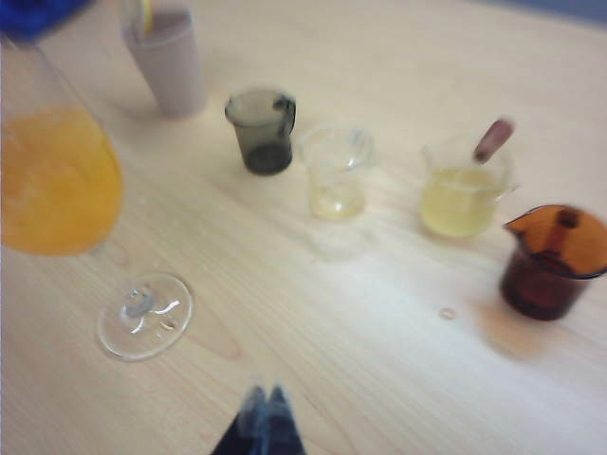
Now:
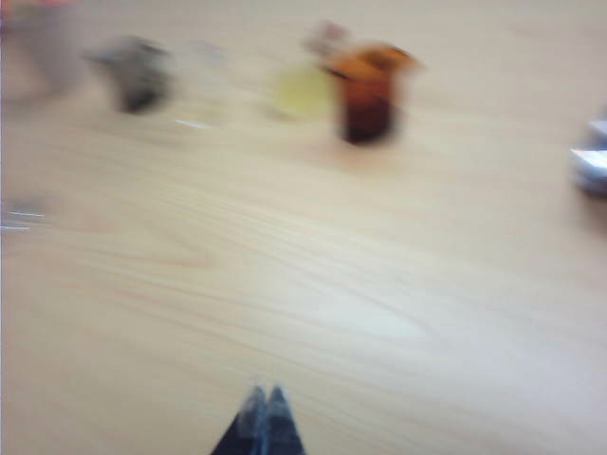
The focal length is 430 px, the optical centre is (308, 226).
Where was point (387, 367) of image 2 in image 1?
out of view
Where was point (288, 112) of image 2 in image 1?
[439, 232]
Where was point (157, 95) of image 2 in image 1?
[290, 160]
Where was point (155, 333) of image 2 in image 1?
out of view
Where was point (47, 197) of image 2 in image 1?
[171, 282]
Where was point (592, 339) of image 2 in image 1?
out of view
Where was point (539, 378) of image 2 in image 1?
out of view
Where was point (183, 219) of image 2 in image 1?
[317, 369]
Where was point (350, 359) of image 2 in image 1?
out of view
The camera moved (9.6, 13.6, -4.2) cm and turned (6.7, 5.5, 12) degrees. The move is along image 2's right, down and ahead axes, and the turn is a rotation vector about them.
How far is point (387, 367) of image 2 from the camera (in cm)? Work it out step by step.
In image 1: out of view, so can't triangulate
Depth ~ 21.1 cm
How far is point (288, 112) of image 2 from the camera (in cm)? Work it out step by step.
In image 1: (439, 232)
Lens distortion: small
Without the rotation = (439, 232) rotated by (-6.7, -5.5, -12) degrees = (399, 259)
Disparity in y = 259 - 112 = 147 px
Pixels from centre = 259 - 226 = 33 px
Depth = (focal length * move down - pixels from centre * move ahead) / disparity = (430 * 13.6 - 33 * (-4.2)) / 147 = (5848 - (-138.6)) / 147 = 5986.6 / 147 = 40.7 cm
